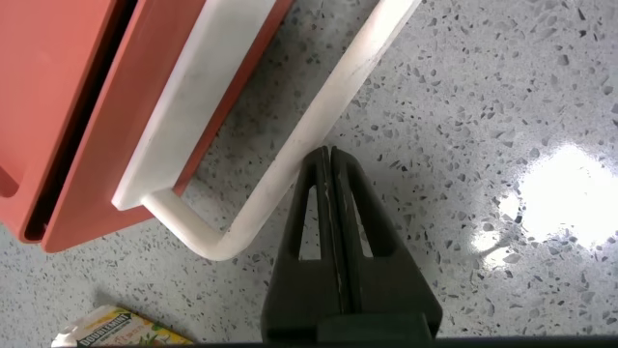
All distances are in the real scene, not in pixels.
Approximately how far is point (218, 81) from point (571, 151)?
141mm

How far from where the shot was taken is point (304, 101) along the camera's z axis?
0.154 metres

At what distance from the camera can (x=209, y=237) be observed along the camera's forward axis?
132 millimetres

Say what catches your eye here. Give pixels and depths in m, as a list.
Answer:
- small yellow-green carton (115, 328): 0.195 m

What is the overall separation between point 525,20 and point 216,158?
15.5 centimetres

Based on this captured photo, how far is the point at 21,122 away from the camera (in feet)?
0.375

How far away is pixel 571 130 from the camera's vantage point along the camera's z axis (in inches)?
4.72

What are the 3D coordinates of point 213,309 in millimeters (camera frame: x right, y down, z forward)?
(-55, 84, 191)

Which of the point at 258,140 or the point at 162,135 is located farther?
the point at 258,140

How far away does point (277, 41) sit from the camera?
0.155m

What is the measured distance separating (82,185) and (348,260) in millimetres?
91

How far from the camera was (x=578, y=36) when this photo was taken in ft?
0.379

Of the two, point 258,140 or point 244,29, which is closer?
point 244,29

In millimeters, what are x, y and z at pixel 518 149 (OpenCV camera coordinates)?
(88, -10, 127)

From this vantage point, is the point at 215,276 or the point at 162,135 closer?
the point at 162,135

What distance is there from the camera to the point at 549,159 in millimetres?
124

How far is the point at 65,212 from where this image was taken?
4.17 inches

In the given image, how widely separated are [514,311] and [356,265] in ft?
0.357
